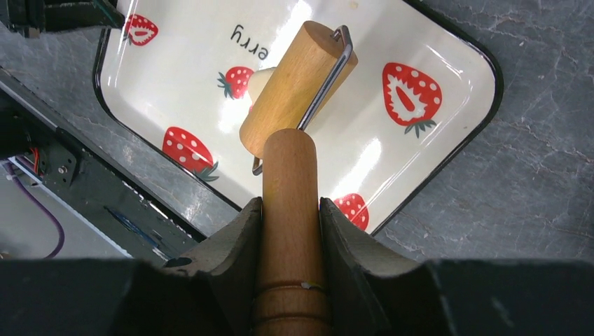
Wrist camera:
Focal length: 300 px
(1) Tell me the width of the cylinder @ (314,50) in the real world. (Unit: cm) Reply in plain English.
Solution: For the cylinder @ (314,50), the width is 3.0 cm.
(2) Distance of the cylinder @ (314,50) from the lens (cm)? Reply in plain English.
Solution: Seen from the camera, the cylinder @ (314,50) lies at a depth of 16.7 cm.
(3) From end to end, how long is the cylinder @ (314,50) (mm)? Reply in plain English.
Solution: The maximum extent of the cylinder @ (314,50) is roughly 97 mm.
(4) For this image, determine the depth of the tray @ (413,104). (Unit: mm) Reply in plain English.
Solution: In camera coordinates, the tray @ (413,104) has a depth of 265 mm.
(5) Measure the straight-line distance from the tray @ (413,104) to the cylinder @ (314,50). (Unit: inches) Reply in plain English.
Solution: The Euclidean distance from the tray @ (413,104) to the cylinder @ (314,50) measures 5.3 in.
